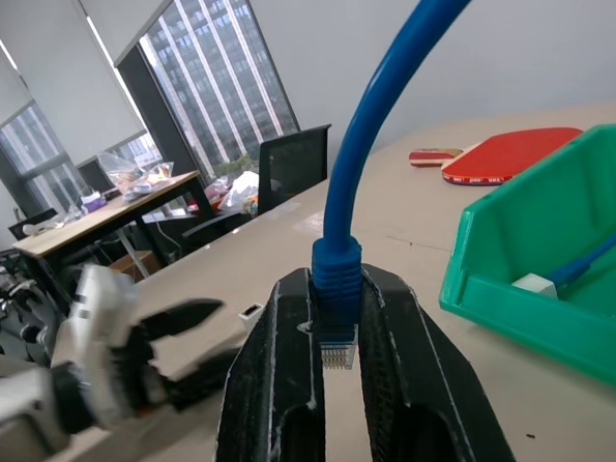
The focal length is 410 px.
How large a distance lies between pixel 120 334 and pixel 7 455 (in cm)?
8.6

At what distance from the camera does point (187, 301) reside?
1.045ft

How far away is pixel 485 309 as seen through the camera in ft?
0.752

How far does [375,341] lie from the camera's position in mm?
73

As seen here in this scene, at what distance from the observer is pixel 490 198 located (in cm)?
25.4

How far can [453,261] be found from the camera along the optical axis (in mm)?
245

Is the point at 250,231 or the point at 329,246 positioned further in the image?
the point at 250,231

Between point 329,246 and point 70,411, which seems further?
point 70,411

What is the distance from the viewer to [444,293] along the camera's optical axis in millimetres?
245

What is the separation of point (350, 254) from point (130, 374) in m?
0.231

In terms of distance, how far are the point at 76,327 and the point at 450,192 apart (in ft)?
1.394

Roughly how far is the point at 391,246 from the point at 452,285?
186 mm

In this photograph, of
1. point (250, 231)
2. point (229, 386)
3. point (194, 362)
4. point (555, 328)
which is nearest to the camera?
point (229, 386)

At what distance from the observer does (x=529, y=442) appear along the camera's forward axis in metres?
0.179

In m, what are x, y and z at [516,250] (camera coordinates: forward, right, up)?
(0.256, 0.129, -0.012)

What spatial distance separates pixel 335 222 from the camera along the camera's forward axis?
0.081m

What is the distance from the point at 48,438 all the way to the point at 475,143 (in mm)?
632

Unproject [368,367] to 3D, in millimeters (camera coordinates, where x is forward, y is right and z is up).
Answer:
(76, 11, -25)

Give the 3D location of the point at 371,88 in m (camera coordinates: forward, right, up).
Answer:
(0.069, 0.011, 0.024)

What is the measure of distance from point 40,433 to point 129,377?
2.23 inches

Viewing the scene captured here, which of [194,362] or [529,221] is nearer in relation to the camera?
[529,221]

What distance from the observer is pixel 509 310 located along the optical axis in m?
0.217

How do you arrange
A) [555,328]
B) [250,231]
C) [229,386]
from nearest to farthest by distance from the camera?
[229,386] → [555,328] → [250,231]
